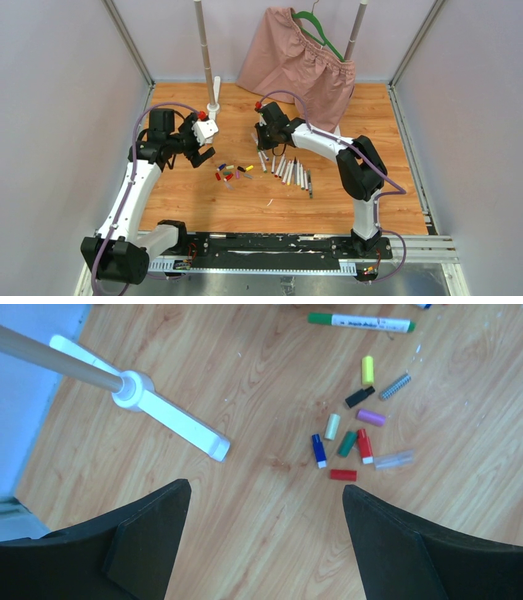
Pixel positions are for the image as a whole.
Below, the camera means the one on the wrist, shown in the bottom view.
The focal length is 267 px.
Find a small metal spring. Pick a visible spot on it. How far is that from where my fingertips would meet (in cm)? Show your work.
Where the fingertips would meet: at (264, 487), depth ≈ 14.9 cm
Small metal spring: at (394, 386), depth ≈ 29.7 cm
Ahead = object depth - fingertip depth = 29.7 - 14.9 = 14.8 cm
Right of the fingertips ≈ 14.5 cm
Down from the fingertips ≈ -9.5 cm
Distance = √(ahead² + right² + down²) = √(14.8² + 14.5² + (-9.5)²) = 22.8 cm
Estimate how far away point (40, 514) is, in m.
0.484
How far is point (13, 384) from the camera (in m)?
0.439
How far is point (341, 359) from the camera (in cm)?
32.3
